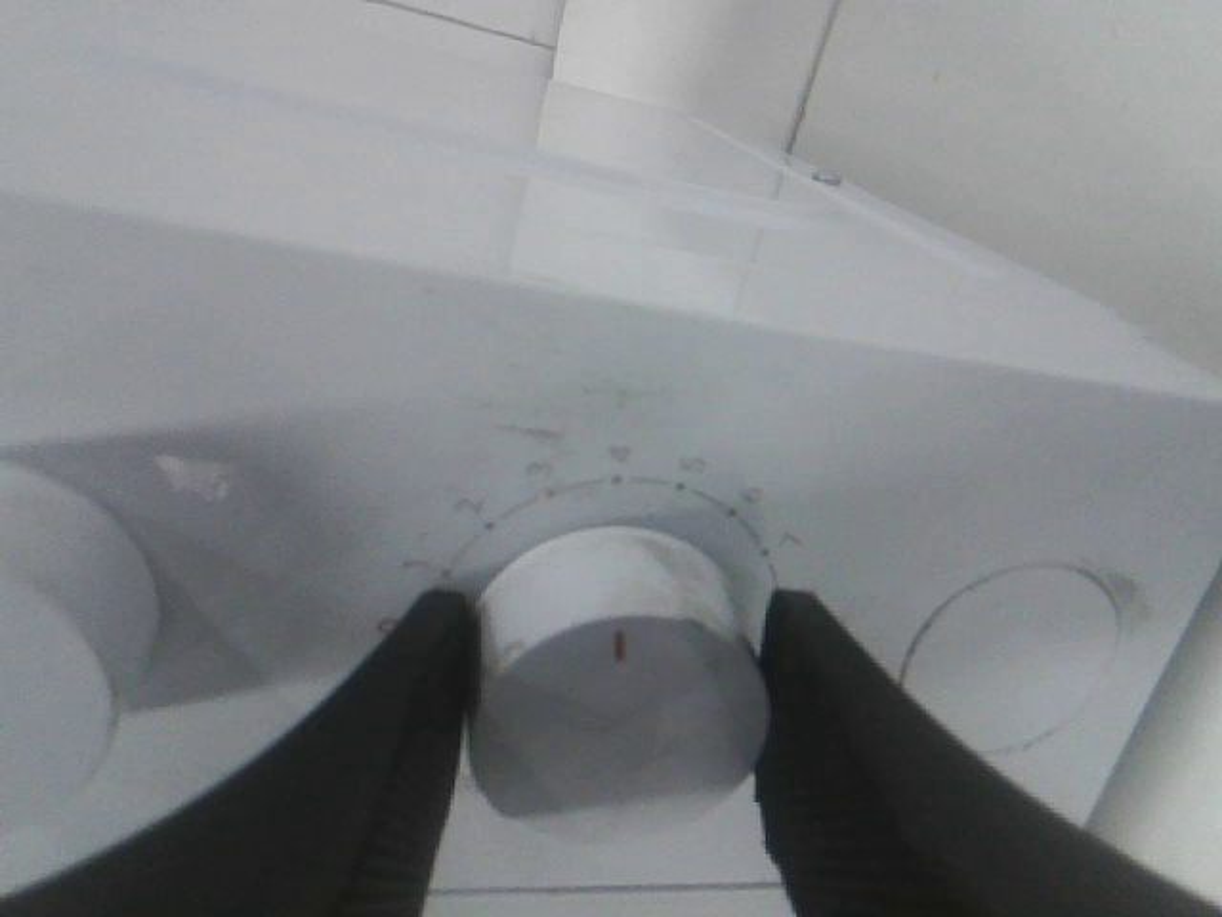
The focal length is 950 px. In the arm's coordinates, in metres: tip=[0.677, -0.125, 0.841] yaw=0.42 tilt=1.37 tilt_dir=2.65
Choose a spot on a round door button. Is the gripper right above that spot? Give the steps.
Round door button: pixel (1011, 660)
Going straight down, the gripper lands at: (613, 672)
Error right in the image ≈ 0.007 m
Error up in the image ≈ 0.005 m
Image right, in the arm's axes = (cos(yaw), sin(yaw)) = (cos(0.42), sin(0.42)) = (0.913, 0.408)
Image up, in the arm's axes = (-sin(yaw), cos(yaw)) = (-0.408, 0.913)
Move = error right · image right + error up · image up = 0.007 · (0.913, 0.408) + 0.005 · (-0.408, 0.913) = (0.004, 0.007) m
Goal = tip + move = (0.677, -0.125) + (0.004, 0.007) = (0.681, -0.118) m
Length of the move = √(0.004² + 0.007²) = 0.008 m
Lined up (within 0.02 m)? 0.008 < 0.02, so yes
